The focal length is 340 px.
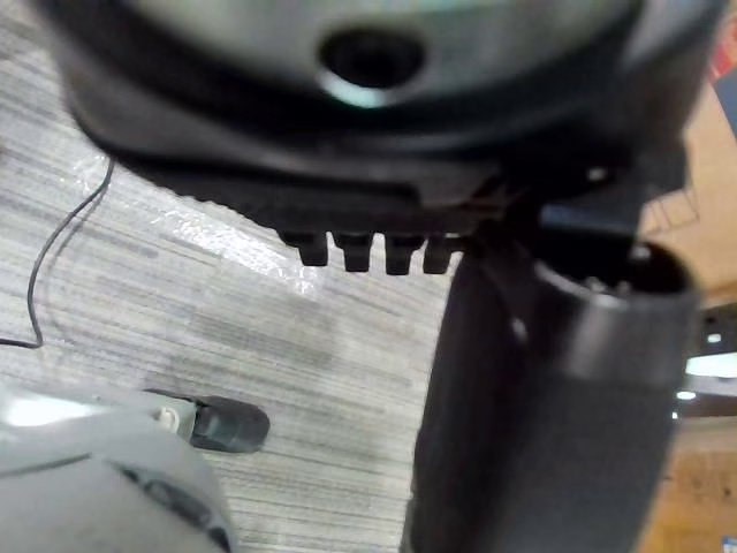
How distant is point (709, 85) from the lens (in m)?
0.52

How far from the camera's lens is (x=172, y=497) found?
0.16 meters

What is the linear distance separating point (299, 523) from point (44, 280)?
1.749 ft

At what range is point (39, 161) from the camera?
0.51m

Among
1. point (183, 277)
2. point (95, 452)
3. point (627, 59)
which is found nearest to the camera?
point (627, 59)

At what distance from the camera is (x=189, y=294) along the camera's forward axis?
1.859ft

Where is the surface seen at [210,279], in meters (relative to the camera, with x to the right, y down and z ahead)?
(-0.299, -0.032, 0.587)

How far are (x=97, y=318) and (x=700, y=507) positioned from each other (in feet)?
2.75

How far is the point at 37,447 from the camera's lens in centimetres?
13.0

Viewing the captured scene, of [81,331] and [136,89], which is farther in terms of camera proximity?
[81,331]

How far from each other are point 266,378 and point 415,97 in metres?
0.61

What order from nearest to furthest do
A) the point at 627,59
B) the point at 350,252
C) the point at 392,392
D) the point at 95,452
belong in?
1. the point at 627,59
2. the point at 350,252
3. the point at 95,452
4. the point at 392,392

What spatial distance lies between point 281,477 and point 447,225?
2.031 ft

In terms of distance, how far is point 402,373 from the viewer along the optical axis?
715mm

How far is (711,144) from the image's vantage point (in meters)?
0.48

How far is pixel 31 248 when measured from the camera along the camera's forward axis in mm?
478

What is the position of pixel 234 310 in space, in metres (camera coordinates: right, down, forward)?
(-0.260, 0.022, 0.592)

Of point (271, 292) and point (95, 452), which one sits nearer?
point (95, 452)

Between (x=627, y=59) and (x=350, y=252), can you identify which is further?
(x=350, y=252)

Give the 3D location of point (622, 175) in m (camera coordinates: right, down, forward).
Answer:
(0.035, -0.018, 0.051)

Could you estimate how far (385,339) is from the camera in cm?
71.5

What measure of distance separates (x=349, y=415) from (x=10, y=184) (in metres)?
0.64
